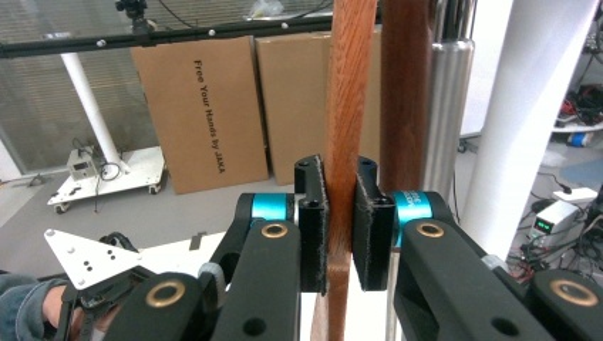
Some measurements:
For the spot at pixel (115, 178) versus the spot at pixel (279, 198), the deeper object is the spot at pixel (115, 178).
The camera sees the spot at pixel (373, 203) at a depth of 0.081 metres.
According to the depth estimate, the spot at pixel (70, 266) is 0.297 metres from the camera.
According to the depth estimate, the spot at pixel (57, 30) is 2.164 metres from the camera.
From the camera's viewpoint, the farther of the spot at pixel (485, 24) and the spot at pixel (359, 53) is the spot at pixel (485, 24).
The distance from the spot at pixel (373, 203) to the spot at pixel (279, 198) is 0.026 metres.
